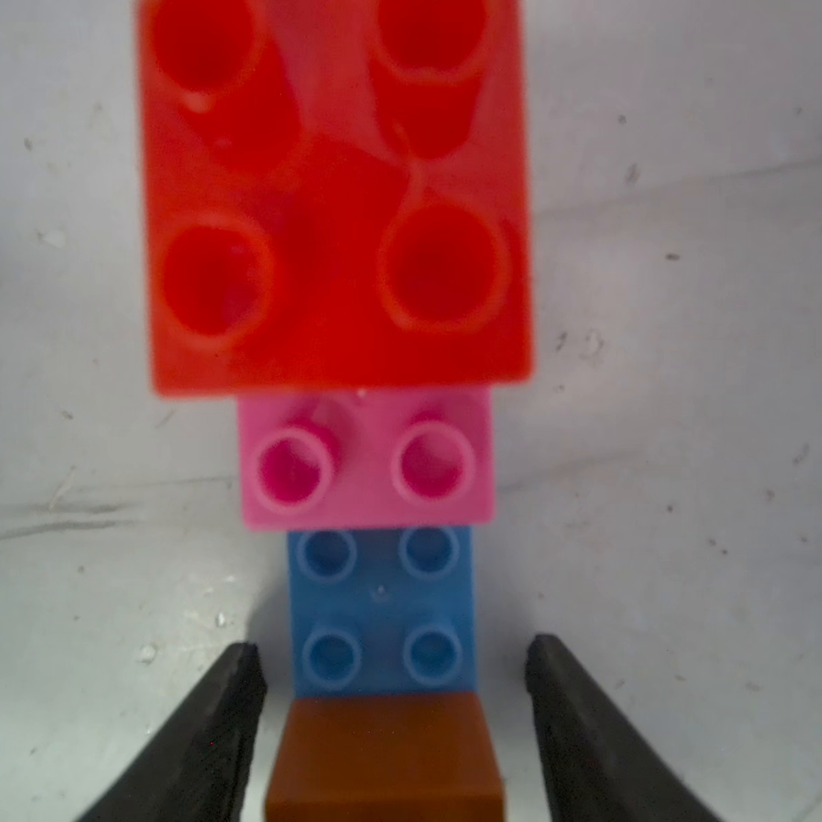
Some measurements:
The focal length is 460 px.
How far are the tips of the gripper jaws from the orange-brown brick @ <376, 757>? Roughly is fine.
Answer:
approximately 0.03 m
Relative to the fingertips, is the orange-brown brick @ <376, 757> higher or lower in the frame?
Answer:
lower
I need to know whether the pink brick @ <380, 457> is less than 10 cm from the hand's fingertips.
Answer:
yes
